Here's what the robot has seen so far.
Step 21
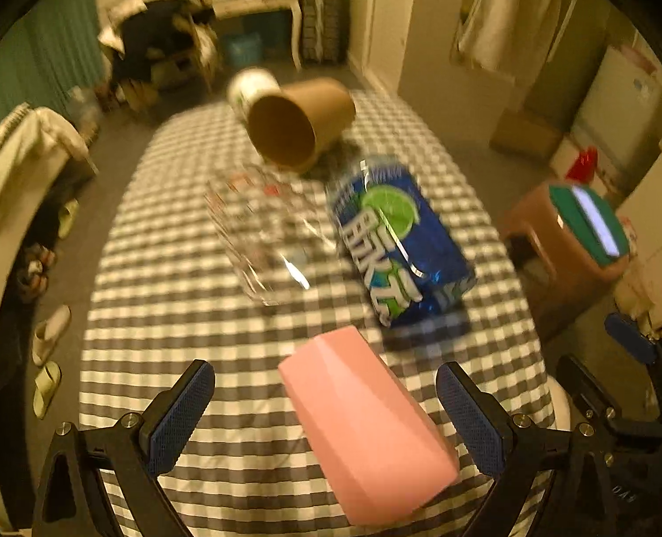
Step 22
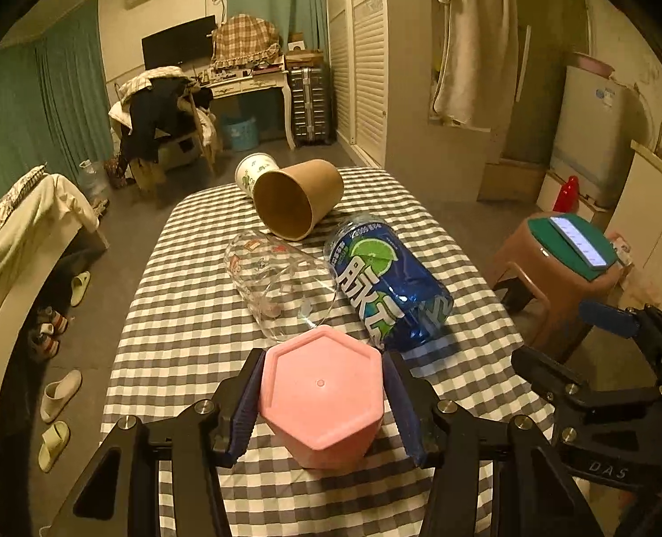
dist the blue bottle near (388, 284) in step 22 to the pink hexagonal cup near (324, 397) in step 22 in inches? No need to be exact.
4 inches
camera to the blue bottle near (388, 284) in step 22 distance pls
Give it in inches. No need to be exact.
7 inches
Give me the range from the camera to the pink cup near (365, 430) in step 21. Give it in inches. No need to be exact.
4 inches
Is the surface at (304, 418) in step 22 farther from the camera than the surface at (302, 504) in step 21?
no
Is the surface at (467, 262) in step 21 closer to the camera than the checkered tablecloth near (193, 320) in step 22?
yes
